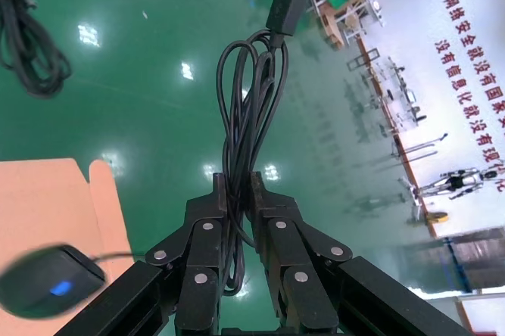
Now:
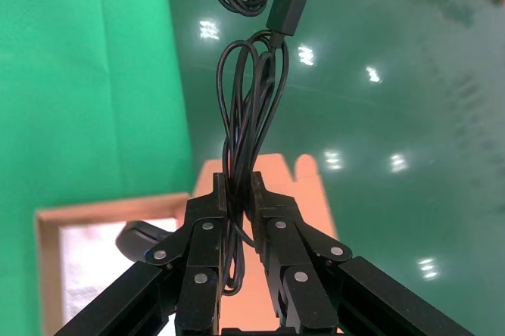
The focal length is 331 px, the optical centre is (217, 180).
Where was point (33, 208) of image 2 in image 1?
out of view
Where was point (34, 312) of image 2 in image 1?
out of view
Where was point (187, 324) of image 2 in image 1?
on the gripper
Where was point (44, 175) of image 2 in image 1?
out of view
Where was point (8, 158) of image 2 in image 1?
out of view
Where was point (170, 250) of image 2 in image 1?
on the gripper
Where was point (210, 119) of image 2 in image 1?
[12, 124]
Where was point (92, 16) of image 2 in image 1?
out of view
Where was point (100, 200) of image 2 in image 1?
out of view
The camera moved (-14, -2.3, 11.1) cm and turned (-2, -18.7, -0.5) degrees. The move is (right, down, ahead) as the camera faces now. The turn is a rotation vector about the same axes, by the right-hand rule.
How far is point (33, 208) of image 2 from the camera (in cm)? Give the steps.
Same point in image 1: out of view, so can't triangulate
Depth ≈ 37.5 cm
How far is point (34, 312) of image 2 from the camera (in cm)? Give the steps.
Same point in image 1: out of view, so can't triangulate
Depth ≈ 34.9 cm
